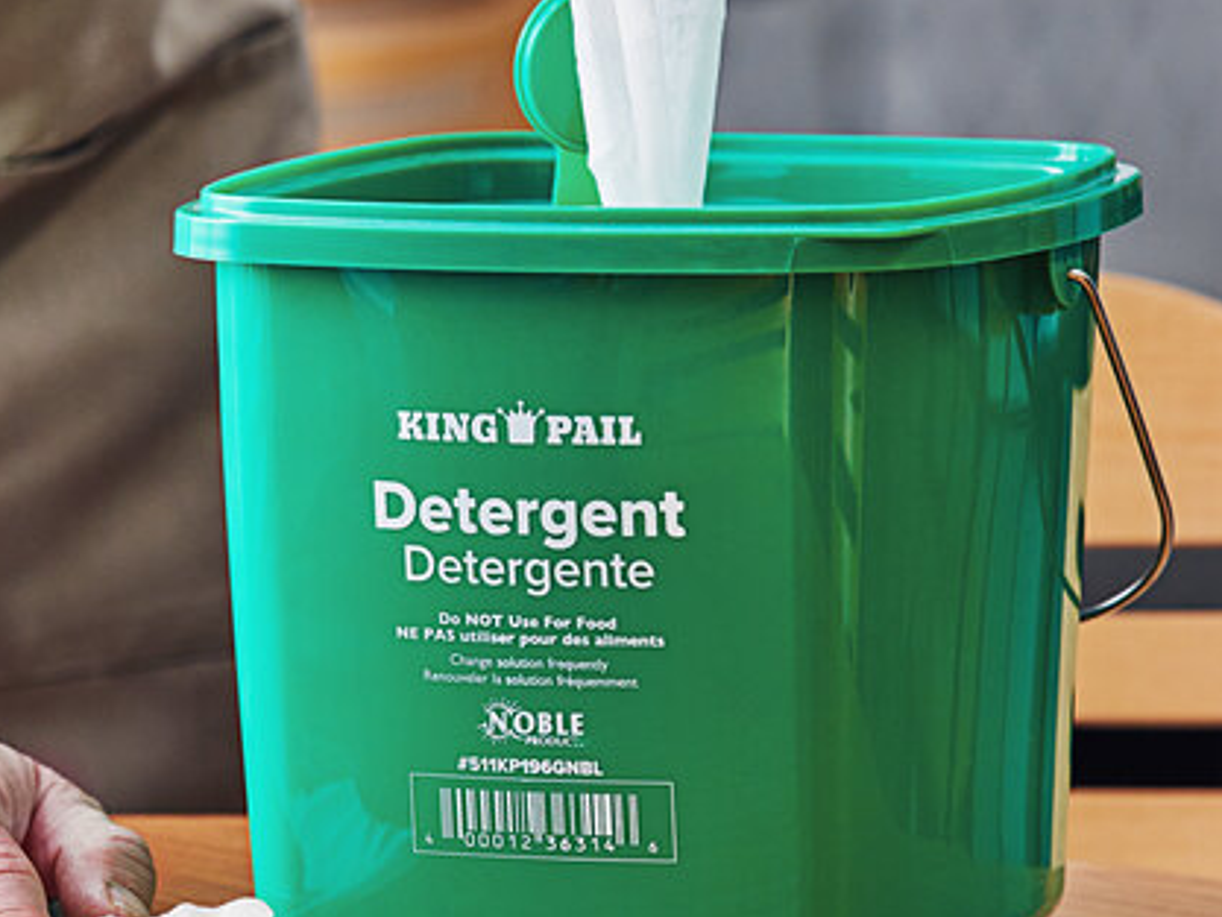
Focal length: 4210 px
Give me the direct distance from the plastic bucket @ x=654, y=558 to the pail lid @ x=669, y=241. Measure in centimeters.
around 7.3 centimeters
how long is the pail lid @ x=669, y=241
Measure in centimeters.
around 22.0 centimeters
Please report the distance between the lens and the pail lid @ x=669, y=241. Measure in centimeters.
around 94.2 centimeters
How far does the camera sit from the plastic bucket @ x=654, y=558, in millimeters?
around 955 millimeters
